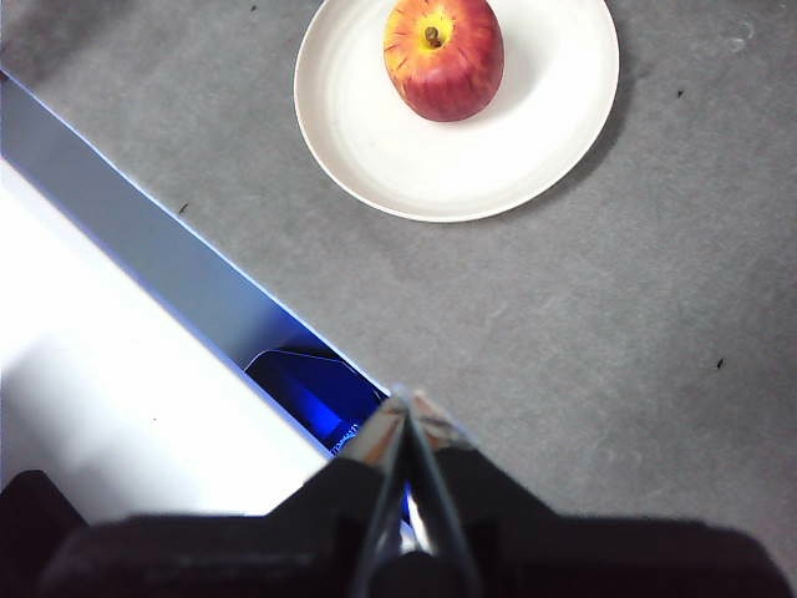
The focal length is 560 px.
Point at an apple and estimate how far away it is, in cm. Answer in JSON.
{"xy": [443, 44], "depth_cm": 30.8}
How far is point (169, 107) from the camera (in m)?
0.406
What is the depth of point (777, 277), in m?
0.312
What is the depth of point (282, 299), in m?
0.360
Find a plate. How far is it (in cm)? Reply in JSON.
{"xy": [416, 168], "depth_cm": 36.0}
